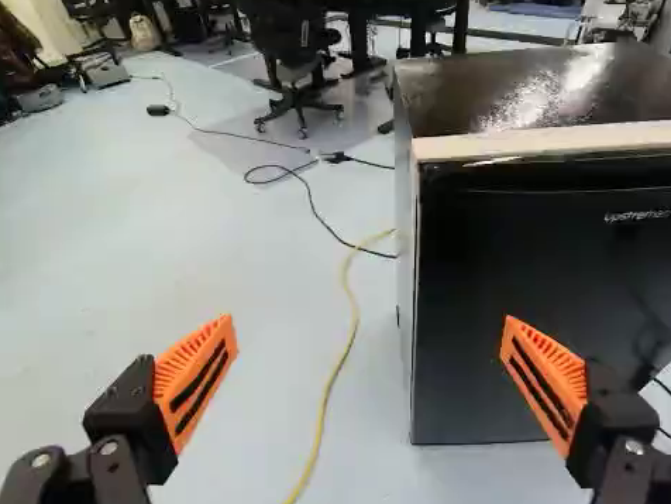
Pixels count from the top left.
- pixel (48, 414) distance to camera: 107.6 centimeters
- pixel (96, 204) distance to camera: 200.2 centimeters
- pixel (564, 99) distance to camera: 41.0 centimeters
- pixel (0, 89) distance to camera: 331.5 centimeters
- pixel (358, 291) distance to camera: 124.3 centimeters
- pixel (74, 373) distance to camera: 117.2 centimeters
